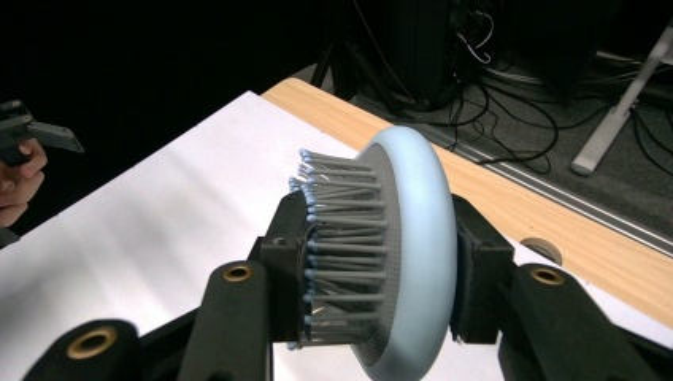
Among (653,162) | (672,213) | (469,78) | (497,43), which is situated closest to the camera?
(672,213)

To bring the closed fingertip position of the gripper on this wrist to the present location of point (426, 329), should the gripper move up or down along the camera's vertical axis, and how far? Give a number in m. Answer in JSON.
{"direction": "down", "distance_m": 0.022}

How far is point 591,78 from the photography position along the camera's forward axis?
4.975 ft

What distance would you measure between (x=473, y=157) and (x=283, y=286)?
1.435 metres

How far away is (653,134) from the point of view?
132.5 cm

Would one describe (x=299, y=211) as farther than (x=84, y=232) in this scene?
No

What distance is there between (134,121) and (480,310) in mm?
1284

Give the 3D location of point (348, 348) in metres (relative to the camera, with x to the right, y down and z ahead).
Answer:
(0.013, 0.159, 0.349)

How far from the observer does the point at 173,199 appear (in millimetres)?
510

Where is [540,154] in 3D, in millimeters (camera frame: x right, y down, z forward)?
(805, -146, 1343)

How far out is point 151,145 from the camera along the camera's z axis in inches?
47.60

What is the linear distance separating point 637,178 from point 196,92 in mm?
1613

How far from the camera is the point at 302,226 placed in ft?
0.271

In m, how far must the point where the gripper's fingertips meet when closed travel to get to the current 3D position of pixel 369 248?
0.028

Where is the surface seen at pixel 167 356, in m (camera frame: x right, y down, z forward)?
(-0.032, 0.031, 0.065)

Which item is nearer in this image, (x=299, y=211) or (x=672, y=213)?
(x=299, y=211)

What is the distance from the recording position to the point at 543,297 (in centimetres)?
6.2

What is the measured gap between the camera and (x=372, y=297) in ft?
0.272

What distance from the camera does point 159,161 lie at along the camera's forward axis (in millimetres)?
567

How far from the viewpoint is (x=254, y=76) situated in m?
1.400

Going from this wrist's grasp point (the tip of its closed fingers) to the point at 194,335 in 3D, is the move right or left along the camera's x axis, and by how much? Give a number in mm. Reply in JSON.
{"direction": "left", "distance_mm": 31}

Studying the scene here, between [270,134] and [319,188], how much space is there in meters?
0.500

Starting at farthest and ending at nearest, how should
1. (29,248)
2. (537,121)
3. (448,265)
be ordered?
1. (537,121)
2. (29,248)
3. (448,265)

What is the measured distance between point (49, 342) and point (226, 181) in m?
0.280

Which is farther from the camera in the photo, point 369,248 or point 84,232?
point 84,232

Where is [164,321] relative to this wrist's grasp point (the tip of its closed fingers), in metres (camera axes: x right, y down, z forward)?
(-0.206, 0.141, 0.281)
